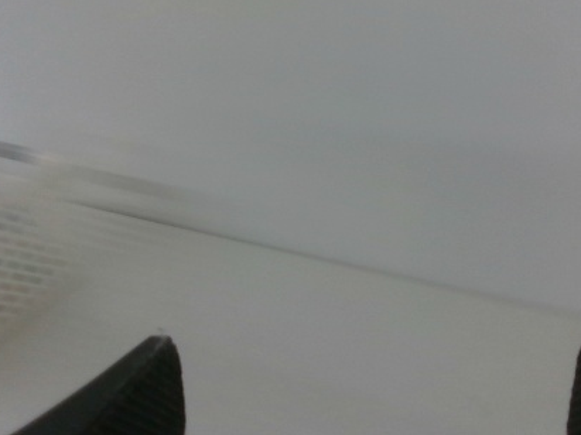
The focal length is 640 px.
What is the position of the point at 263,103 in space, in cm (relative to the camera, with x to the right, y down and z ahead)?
(-2.6, -10.9, 61.8)

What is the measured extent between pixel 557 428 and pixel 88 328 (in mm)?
429

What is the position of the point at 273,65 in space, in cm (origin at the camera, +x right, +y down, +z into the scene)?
(-1.5, -13.9, 58.6)

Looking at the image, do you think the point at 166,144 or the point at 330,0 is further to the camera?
the point at 166,144

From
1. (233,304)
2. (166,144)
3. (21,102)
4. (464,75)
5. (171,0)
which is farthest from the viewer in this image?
(21,102)

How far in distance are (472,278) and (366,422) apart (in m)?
0.189

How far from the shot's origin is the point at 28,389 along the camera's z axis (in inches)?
22.70

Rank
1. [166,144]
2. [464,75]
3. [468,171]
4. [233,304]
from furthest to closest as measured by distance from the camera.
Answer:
[166,144], [233,304], [468,171], [464,75]

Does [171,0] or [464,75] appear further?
[171,0]

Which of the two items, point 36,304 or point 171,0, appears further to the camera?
point 36,304

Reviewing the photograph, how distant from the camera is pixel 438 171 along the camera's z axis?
568mm

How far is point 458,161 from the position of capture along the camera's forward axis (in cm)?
55.2

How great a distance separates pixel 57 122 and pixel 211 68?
26.2cm

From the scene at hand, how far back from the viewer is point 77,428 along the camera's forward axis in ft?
0.280

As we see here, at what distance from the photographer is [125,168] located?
2.564 ft

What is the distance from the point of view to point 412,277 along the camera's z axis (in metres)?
0.658

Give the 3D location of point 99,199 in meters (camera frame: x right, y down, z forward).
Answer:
(-0.242, -0.023, 0.843)

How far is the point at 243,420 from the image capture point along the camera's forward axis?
0.527 m

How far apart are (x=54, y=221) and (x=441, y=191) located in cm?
39.7

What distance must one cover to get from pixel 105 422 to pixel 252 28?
1.712 ft

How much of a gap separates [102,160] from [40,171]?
5.48 inches

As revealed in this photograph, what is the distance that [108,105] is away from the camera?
72.9 cm

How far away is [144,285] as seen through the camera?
0.675 m
